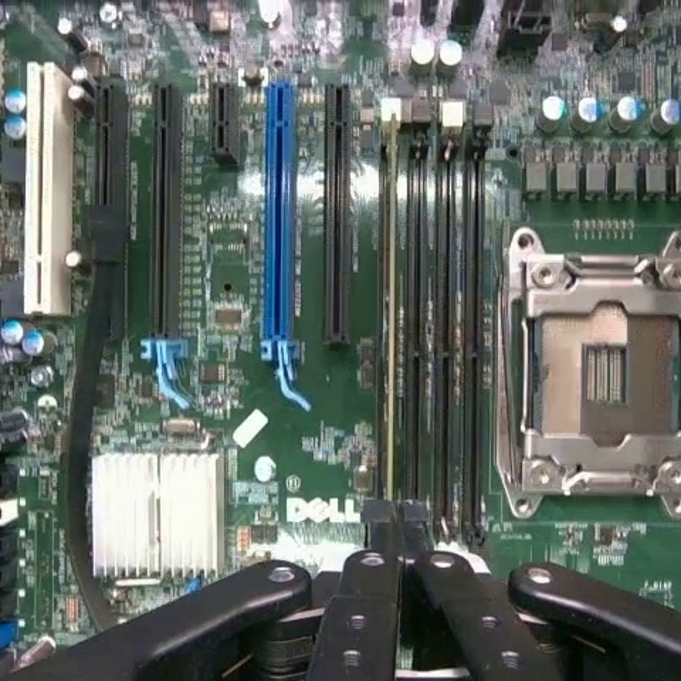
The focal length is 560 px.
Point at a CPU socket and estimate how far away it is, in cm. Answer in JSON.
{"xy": [605, 334], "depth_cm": 19.7}
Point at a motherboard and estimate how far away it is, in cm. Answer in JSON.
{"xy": [440, 254], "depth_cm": 19.8}
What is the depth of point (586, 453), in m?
0.20
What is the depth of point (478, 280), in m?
0.20
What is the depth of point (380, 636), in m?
0.08
